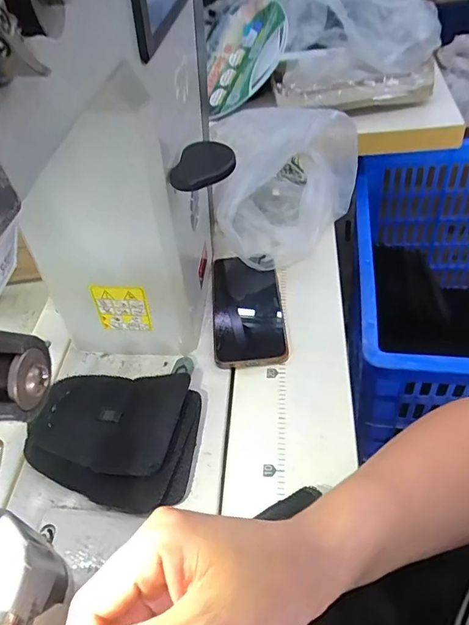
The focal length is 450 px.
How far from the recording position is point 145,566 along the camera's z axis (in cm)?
18.7

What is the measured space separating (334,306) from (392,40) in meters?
0.43

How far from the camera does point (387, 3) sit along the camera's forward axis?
57.3 cm

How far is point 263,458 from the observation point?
1.291 feet

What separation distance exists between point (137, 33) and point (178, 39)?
101mm

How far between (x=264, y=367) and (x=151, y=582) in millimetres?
279

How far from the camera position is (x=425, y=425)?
12.62 inches

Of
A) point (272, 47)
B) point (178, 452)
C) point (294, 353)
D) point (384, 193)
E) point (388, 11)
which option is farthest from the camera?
point (384, 193)

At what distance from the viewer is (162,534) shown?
7.55 inches

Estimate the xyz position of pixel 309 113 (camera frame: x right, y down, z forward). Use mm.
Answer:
(97, -254, 573)

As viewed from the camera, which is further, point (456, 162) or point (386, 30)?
point (456, 162)

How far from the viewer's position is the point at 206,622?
17.1 cm

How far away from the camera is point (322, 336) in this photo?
477 millimetres

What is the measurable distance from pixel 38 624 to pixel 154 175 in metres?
0.26

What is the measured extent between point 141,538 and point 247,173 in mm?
407

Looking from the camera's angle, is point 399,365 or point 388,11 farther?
point 388,11

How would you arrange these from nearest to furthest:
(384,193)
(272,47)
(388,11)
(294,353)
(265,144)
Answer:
1. (294,353)
2. (265,144)
3. (388,11)
4. (272,47)
5. (384,193)

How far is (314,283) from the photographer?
1.712 feet

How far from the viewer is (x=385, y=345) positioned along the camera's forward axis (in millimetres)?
890

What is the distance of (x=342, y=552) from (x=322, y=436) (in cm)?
19.0

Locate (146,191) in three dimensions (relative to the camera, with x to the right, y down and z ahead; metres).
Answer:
(-0.062, -0.086, 0.316)

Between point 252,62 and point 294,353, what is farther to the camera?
point 252,62

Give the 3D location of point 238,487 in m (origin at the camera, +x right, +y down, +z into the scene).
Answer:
(0.003, 0.149, 0.379)
